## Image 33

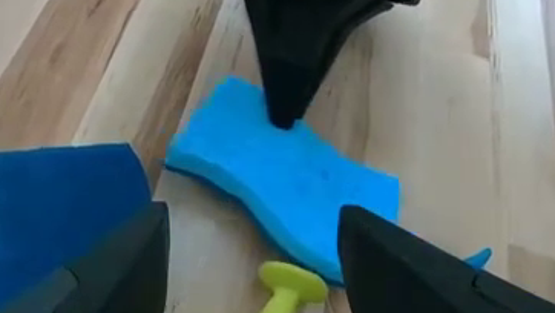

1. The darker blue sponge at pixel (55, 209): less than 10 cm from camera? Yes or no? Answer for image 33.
No.
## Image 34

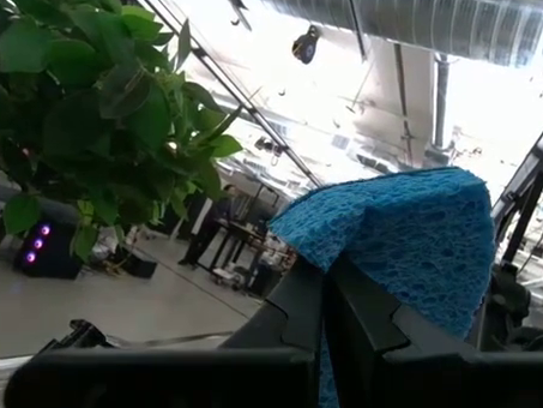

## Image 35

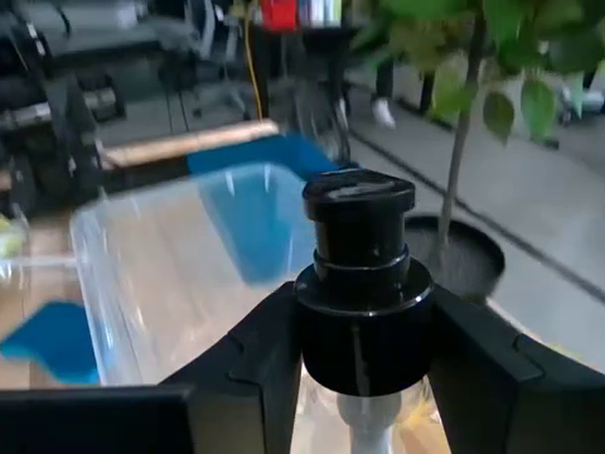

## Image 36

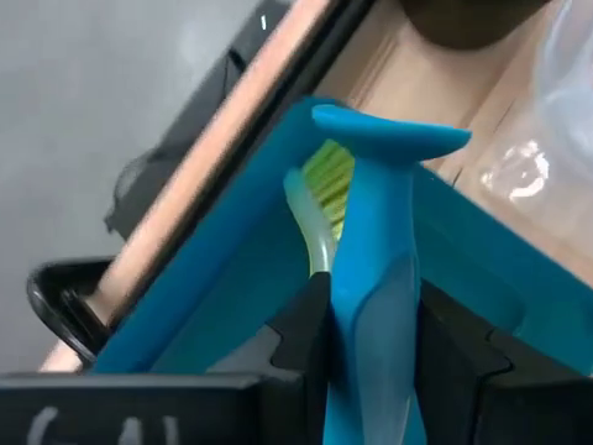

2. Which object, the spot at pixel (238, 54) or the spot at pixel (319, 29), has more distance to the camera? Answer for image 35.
The spot at pixel (238, 54).
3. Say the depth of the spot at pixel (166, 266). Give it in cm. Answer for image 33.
9.6 cm.
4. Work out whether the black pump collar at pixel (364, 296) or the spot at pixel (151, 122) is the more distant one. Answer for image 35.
The spot at pixel (151, 122).
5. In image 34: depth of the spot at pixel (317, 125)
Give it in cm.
457.5 cm.
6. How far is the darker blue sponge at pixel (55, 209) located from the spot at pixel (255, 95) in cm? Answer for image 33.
11.2 cm.
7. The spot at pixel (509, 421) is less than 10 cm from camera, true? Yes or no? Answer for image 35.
Yes.
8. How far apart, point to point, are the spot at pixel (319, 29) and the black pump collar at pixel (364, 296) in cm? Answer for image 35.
241.3 cm.
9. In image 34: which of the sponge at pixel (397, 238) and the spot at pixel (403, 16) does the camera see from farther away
The spot at pixel (403, 16).
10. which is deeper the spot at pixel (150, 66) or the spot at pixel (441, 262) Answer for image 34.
The spot at pixel (150, 66).
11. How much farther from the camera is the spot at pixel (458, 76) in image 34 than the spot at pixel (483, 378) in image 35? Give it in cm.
262.5 cm.
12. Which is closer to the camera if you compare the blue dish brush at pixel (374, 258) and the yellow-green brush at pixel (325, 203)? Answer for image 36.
The blue dish brush.
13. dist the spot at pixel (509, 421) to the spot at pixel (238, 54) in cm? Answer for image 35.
318.2 cm.
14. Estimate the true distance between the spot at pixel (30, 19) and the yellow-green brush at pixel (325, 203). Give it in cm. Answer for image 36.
153.8 cm.
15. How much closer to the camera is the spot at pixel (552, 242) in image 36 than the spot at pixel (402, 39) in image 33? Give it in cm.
10.1 cm.
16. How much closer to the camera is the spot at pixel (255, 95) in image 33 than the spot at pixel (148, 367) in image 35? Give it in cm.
13.6 cm.
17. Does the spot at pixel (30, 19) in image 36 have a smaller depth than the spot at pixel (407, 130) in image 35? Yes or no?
Yes.
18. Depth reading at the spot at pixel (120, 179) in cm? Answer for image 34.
26.6 cm.
